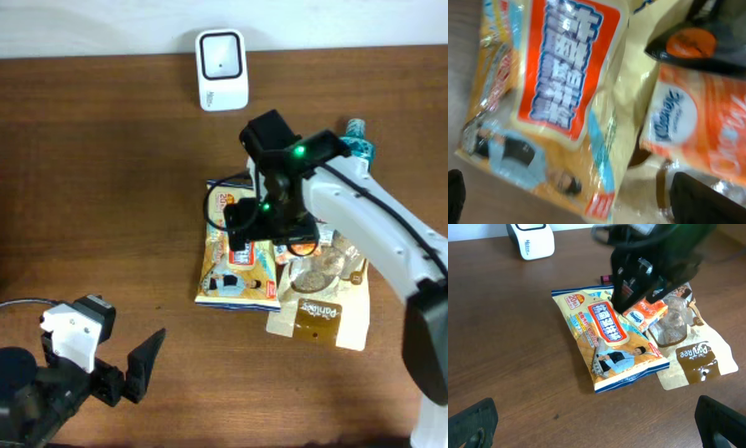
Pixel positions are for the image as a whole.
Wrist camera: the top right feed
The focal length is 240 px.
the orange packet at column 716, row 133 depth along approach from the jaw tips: 2.7 centimeters
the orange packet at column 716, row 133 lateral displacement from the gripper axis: Right by 7.4 centimeters
